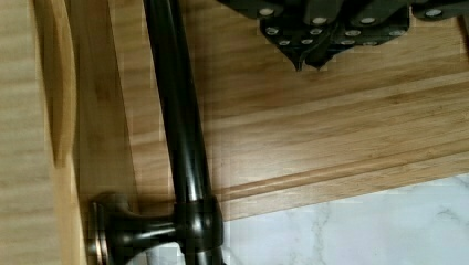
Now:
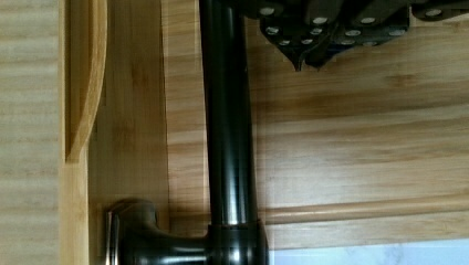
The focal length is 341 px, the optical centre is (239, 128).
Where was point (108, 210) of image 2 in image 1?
[92, 201]
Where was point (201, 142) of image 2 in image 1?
[159, 141]
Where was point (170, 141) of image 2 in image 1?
[133, 143]
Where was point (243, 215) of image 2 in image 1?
[201, 193]
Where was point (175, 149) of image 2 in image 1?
[137, 149]
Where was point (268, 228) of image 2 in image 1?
[222, 203]
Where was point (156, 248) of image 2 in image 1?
[134, 227]
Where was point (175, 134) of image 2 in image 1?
[136, 136]
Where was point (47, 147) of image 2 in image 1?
[20, 160]
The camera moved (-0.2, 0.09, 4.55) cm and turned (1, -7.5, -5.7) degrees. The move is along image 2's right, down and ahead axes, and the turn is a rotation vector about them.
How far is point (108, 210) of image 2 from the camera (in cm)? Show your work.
Match in image 1: (92, 201)
Lens distortion: small
With the camera's turn undone = (92, 201) rotated by (-1, 7.5, 5.7) degrees = (136, 191)
Shift in x = 136 - 108 = 28 px
Pixels from centre = 136 - 239 = -103 px
Depth = (focal length · move right - pixels from centre · move ahead) / shift = (341 · (-0.2) - (-103) · 4.55) / 28 = (-68.2 - (-468.65)) / 28 = 400.45 / 28 = 14.3 cm
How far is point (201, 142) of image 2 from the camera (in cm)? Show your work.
Match in image 1: (159, 141)
Lens distortion: small
With the camera's turn undone = (159, 141) rotated by (-1, 7.5, 5.7) degrees = (204, 141)
Shift in x = 204 - 201 = 3 px, too small to triangulate
Estimated depth ≈ 21.9 cm
